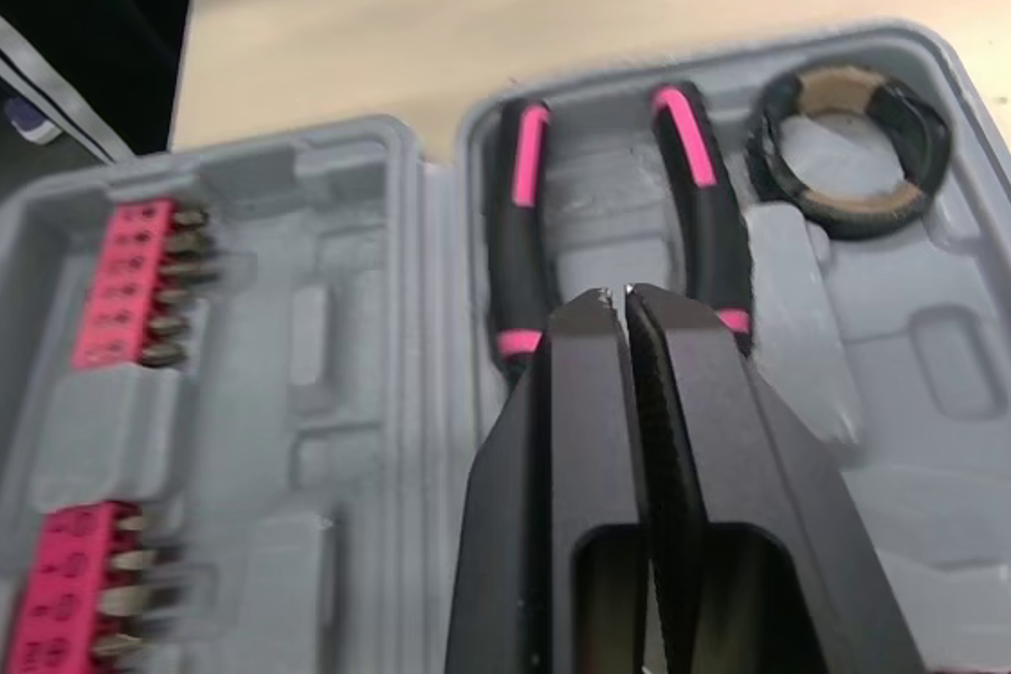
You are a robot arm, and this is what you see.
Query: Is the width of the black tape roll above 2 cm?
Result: Yes
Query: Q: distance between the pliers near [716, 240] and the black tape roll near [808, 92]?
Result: 5.1 cm
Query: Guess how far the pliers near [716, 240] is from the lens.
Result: 15.1 cm
